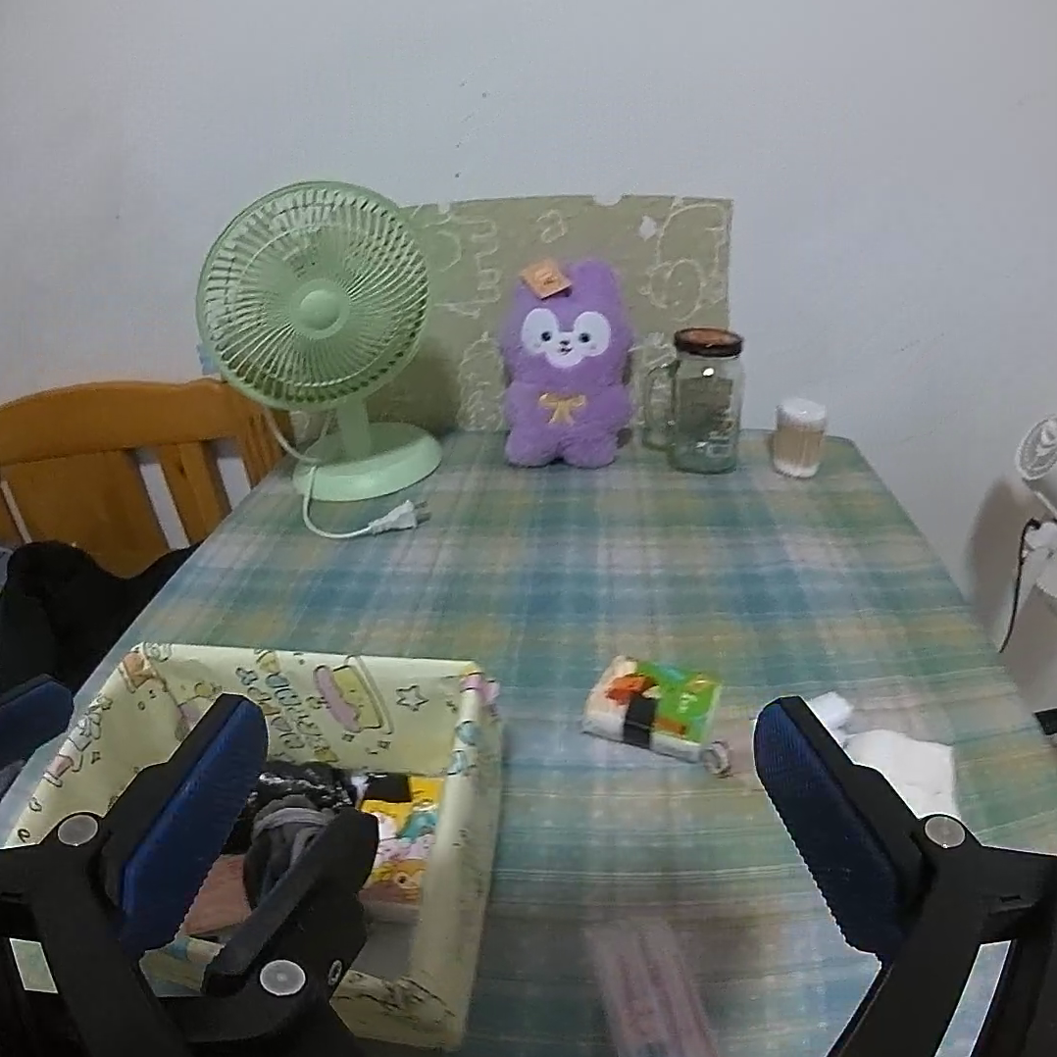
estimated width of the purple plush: 13.4 cm
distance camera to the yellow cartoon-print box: 21.7 cm
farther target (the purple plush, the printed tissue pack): the purple plush
